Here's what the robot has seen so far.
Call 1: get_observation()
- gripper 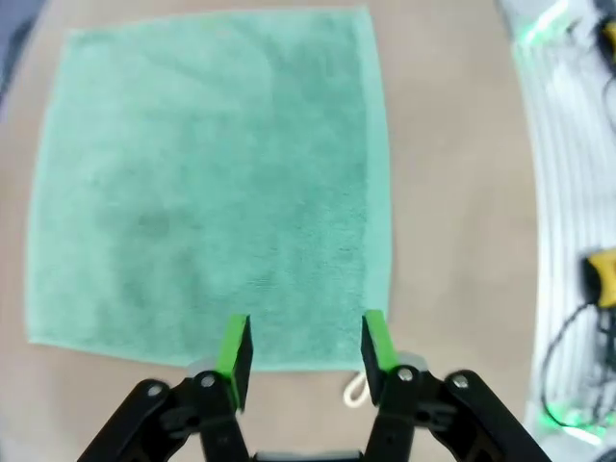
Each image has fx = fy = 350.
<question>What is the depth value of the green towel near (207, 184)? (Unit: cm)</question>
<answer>28.1 cm.</answer>
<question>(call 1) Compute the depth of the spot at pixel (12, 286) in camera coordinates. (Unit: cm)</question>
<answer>27.0 cm.</answer>
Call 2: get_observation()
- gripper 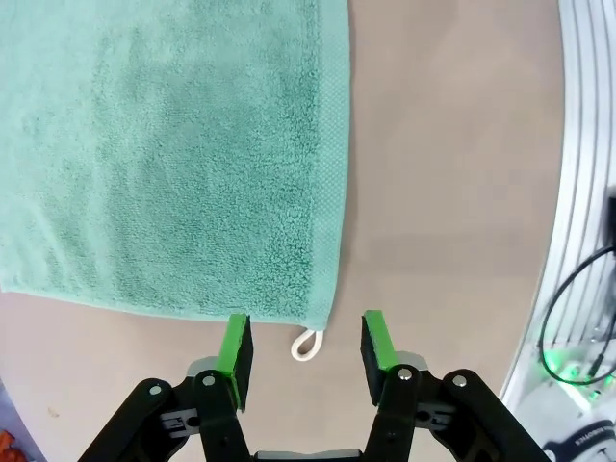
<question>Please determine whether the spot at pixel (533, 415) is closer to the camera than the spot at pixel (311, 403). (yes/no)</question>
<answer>No.</answer>
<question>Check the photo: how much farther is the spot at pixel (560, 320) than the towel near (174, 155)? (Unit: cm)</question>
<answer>16.8 cm.</answer>
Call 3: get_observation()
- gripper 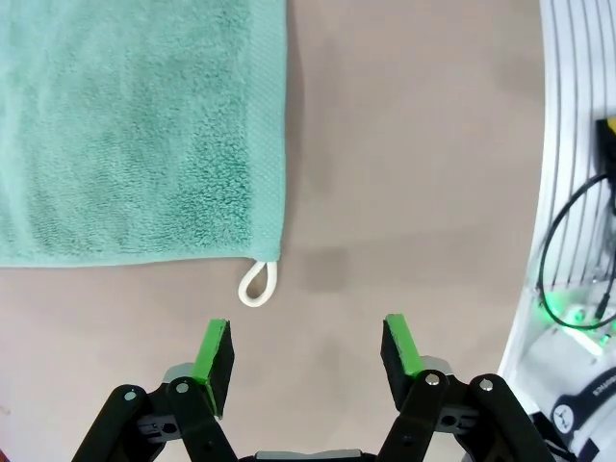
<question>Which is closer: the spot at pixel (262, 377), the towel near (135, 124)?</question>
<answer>The towel near (135, 124).</answer>
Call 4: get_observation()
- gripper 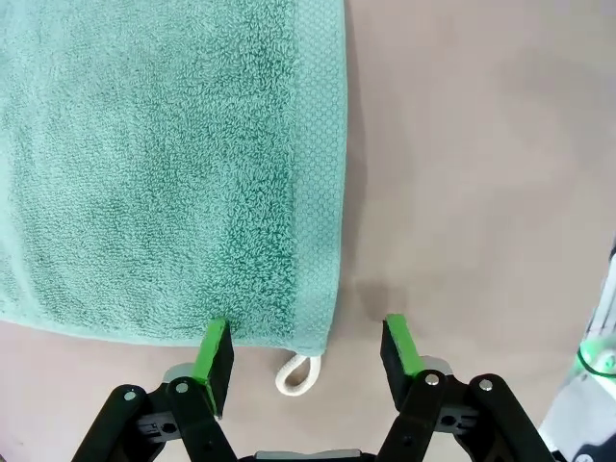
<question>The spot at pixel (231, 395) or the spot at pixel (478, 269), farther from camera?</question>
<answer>The spot at pixel (231, 395).</answer>
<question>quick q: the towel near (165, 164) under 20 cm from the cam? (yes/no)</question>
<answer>Yes.</answer>
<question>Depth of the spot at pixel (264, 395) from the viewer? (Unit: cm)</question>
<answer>17.5 cm.</answer>
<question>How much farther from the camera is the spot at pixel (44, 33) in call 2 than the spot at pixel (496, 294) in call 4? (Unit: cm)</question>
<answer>3.8 cm.</answer>
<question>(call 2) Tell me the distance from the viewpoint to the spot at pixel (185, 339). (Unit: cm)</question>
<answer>25.8 cm.</answer>
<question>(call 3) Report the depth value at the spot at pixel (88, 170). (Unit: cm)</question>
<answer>17.1 cm.</answer>
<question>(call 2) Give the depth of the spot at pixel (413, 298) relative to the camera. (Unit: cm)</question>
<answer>23.6 cm.</answer>
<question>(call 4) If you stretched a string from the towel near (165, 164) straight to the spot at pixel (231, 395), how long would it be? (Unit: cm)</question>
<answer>12.5 cm.</answer>
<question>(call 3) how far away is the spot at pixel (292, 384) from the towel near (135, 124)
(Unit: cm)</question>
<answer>19.0 cm.</answer>
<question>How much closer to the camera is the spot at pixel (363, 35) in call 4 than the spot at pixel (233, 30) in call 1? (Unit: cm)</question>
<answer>18.3 cm.</answer>
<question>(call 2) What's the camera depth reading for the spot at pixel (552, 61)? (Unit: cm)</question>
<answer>17.8 cm.</answer>
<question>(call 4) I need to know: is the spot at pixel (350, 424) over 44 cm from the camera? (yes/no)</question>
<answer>No.</answer>
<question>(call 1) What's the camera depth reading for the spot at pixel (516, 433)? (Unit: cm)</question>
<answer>7.0 cm.</answer>
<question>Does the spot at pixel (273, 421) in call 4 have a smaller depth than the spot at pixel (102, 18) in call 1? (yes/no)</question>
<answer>Yes.</answer>
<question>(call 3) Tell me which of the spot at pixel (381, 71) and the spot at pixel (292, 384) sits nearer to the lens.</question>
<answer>The spot at pixel (381, 71).</answer>
